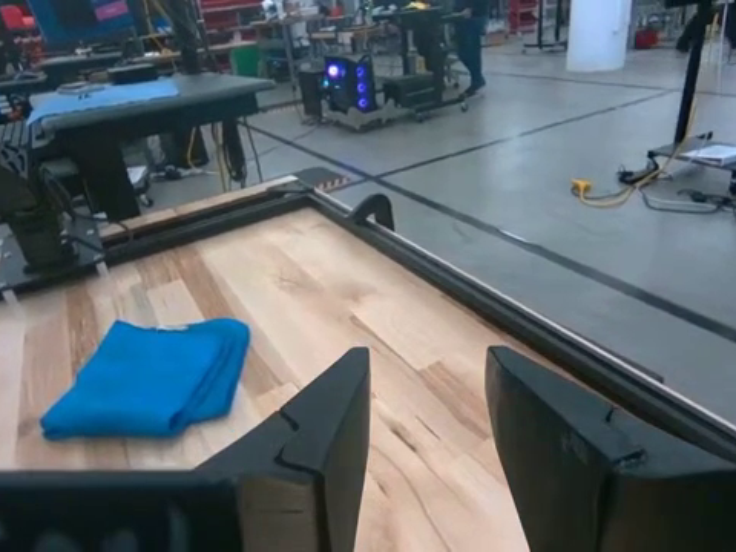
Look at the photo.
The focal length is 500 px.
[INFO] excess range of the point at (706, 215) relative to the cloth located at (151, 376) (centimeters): 222
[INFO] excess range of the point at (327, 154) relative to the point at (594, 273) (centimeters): 207
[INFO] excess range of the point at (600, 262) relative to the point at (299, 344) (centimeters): 185
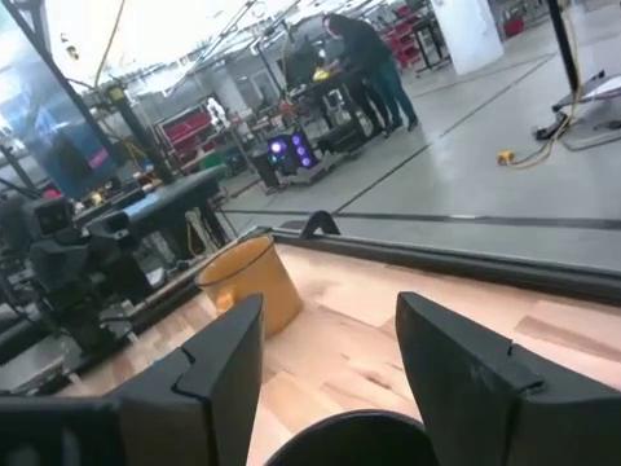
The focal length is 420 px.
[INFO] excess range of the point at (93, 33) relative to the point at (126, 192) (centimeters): 298
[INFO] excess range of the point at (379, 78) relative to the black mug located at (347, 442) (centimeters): 460
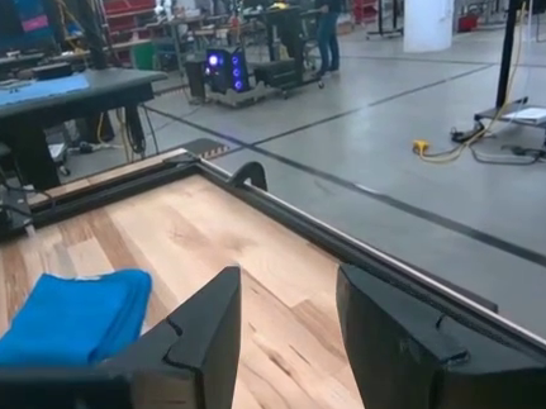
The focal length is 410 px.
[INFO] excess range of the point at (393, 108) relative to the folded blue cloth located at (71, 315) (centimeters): 379
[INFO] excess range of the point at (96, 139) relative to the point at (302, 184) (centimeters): 71
